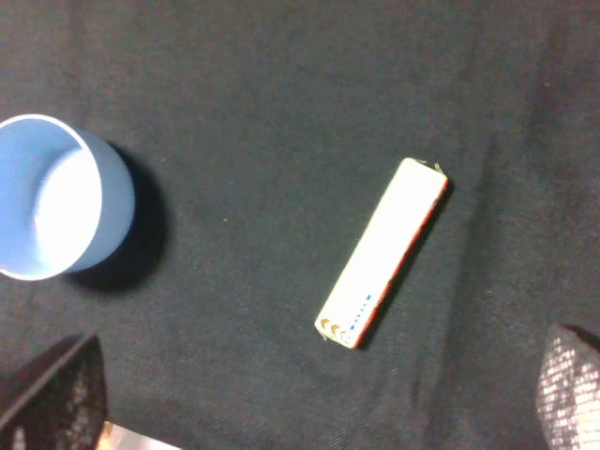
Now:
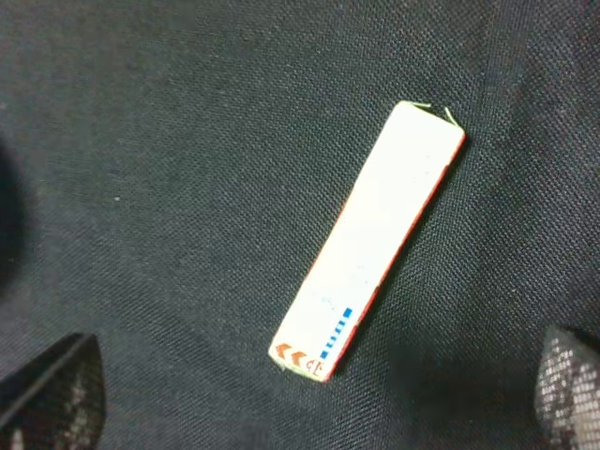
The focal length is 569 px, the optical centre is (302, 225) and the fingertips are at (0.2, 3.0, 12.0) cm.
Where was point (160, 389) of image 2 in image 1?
[242, 354]
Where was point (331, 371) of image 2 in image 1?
[357, 340]
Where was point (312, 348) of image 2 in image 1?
[344, 322]
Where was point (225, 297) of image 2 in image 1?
[289, 289]
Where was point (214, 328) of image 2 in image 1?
[280, 310]
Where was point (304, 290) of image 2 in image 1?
[340, 280]
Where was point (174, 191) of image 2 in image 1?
[262, 217]
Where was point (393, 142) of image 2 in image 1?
[400, 185]
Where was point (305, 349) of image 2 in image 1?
[339, 322]
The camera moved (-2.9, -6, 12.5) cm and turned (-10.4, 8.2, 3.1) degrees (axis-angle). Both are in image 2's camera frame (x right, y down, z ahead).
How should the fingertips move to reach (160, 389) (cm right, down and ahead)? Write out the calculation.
Match in image 1: (242, 354)
Lens distortion: small
Corrected for the turn = (242, 354) rotated by (10.4, -8.2, -3.1) degrees = (165, 256)
Parallax in y = 256 - 389 = -133 px
Pixels from centre = 256 - 225 = 31 px
Depth = (focal length * move down - pixels from centre * move ahead) / parallax = (569 * (-6) - 31 * 12.5) / (-133) = (-3414 - 387.5) / (-133) = -3801.5 / (-133) = 28.6 cm
Right of the camera = (x - centre x) * depth / focal length = (160 - 302) * 28.6 / 569 = -7.1 cm
Down from the camera = (y - centre y) * depth / focal length = (389 - 225) * 28.6 / 569 = 8.2 cm
Offset = (right, down, depth) - fingertips = (-7.1, 8.2, 28.6) - (0.2, 3.0, 12.0) = (-7.3, 5.2, 16.6) cm
If I closed now, would that point be between the fingertips? no
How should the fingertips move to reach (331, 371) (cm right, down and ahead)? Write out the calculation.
Match in image 1: (357, 340)
Lens distortion: small
Corrected for the turn = (357, 340) rotated by (10.4, -8.2, -3.1) degrees = (278, 234)
Parallax in y = 234 - 371 = -137 px
Pixels from centre = 234 - 225 = 9 px
Depth = (focal length * move down - pixels from centre * move ahead) / parallax = (569 * (-6) - 9 * 12.5) / (-137) = (-3414 - 112.5) / (-137) = -3526.5 / (-137) = 25.7 cm
Right of the camera = (x - centre x) * depth / focal length = (331 - 302) * 25.7 / 569 = 1.3 cm
Down from the camera = (y - centre y) * depth / focal length = (371 - 225) * 25.7 / 569 = 6.6 cm
Offset = (right, down, depth) - fingertips = (1.3, 6.6, 25.7) - (0.2, 3.0, 12.0) = (1.1, 3.6, 13.7) cm
If I closed now, would that point be between the fingertips? no
